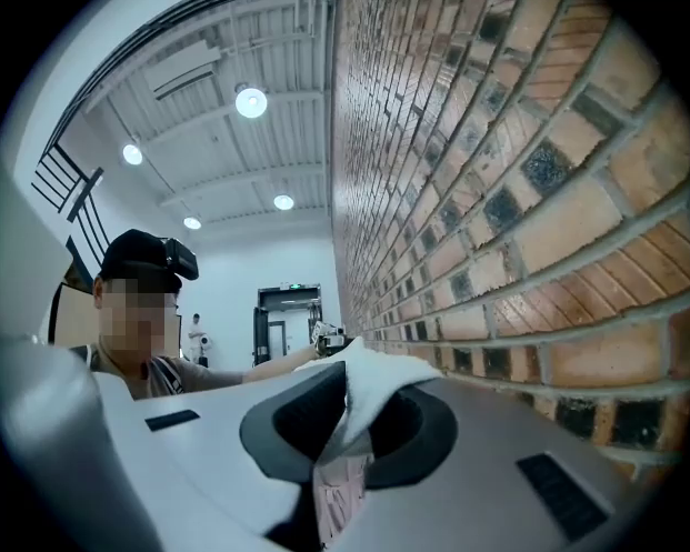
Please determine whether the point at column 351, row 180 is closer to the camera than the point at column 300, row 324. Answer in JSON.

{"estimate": true}

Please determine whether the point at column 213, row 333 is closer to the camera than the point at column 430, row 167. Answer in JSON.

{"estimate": false}

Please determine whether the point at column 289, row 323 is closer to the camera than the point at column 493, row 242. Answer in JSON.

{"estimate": false}

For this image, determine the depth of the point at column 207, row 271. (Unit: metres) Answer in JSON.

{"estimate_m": 4.72}

